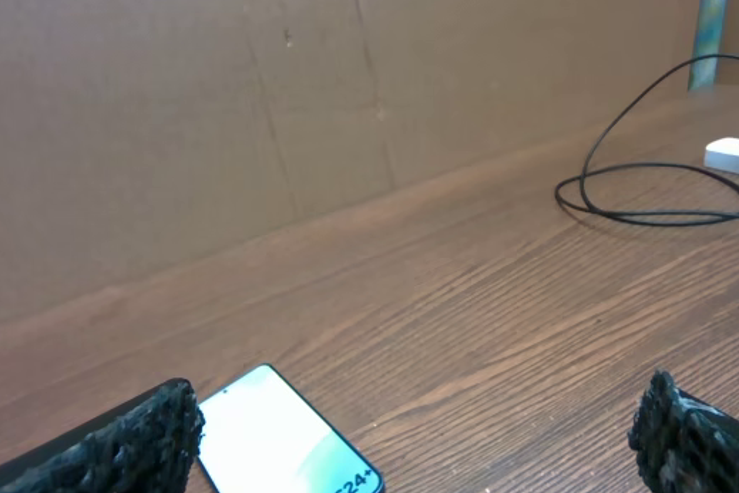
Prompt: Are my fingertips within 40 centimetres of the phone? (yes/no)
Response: yes

